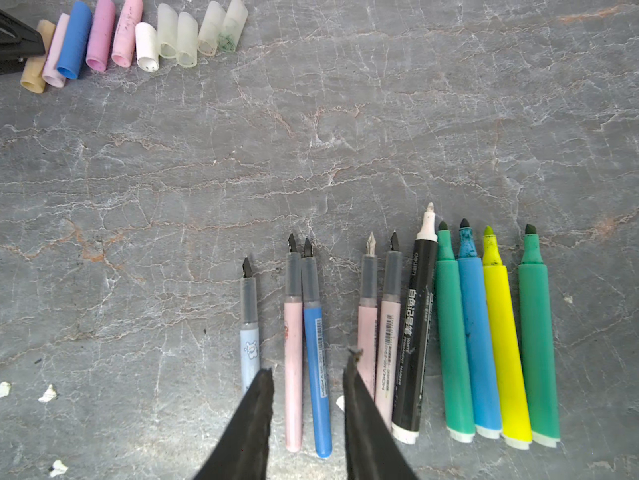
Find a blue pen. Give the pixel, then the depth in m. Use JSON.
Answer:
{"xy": [316, 353], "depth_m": 0.170}

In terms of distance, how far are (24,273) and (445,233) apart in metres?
0.29

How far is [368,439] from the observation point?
0.216 ft

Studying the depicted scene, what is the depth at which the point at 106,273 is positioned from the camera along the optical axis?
18.0 centimetres

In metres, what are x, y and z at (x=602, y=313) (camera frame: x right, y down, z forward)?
(0.187, 0.045, 0.192)

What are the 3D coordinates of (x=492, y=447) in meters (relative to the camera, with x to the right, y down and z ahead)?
(0.104, 0.118, 0.175)

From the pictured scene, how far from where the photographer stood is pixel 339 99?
212 millimetres

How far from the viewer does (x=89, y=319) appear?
17.4 cm

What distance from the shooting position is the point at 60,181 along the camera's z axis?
0.19 m

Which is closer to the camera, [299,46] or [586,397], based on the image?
[586,397]

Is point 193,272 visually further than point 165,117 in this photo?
No

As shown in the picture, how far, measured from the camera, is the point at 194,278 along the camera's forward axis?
0.18 metres

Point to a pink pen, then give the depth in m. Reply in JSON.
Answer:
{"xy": [292, 353], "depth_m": 0.172}

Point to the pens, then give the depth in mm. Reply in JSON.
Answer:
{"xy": [416, 332], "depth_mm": 172}

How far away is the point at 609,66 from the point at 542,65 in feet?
0.17

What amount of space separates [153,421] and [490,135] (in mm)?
297

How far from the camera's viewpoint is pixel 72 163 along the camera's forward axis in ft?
0.63

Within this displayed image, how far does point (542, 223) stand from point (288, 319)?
188 millimetres

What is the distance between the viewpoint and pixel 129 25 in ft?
0.67

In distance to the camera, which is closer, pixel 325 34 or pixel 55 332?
pixel 55 332
